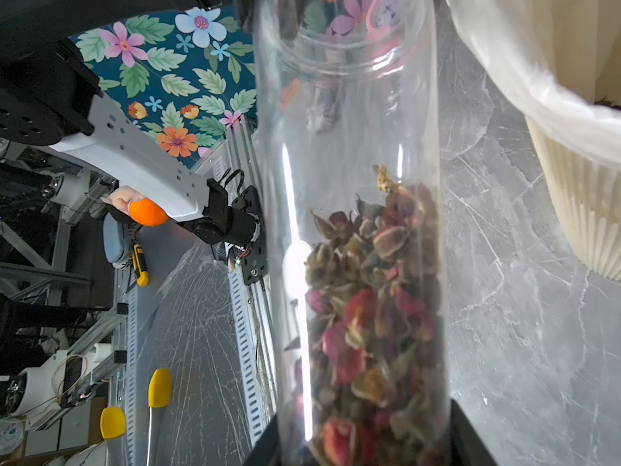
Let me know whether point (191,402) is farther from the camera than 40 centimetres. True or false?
True

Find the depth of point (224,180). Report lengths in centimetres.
78 centimetres

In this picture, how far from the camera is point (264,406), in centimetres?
52 centimetres

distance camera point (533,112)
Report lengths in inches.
4 inches

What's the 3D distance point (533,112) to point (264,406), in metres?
0.54 metres

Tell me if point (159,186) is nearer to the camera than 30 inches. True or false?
True

